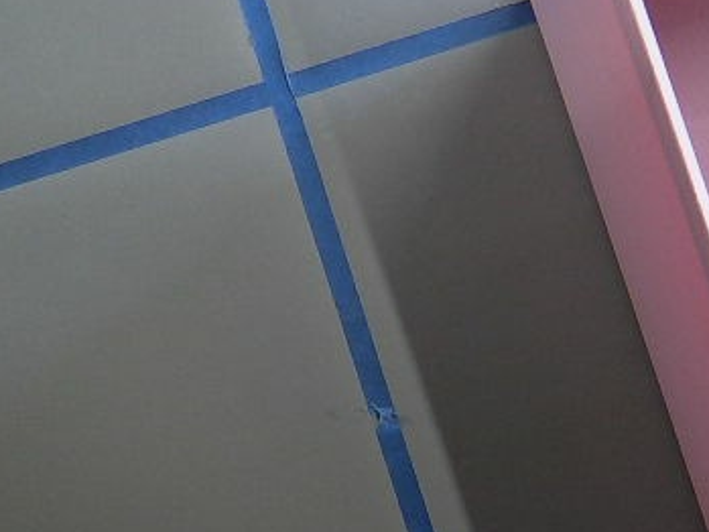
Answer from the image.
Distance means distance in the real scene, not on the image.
I want to know how far the point at <90, 118> is from the point at <269, 246>. A rough figure will do. Tell me briefly.
Answer: ~0.09 meters
Depth to the point at <90, 118>, please. A rough figure will do. Answer in a sentence.
Answer: It's roughly 0.37 meters from the lens.
how about the point at <425, 510>, is it farther than 0.2 meters from the camera
(yes/no)
Answer: Yes.
Estimate the camera's range to the point at <301, 90>. A rough figure will do. Tell me briefly.
Answer: Roughly 0.38 meters from the viewpoint.
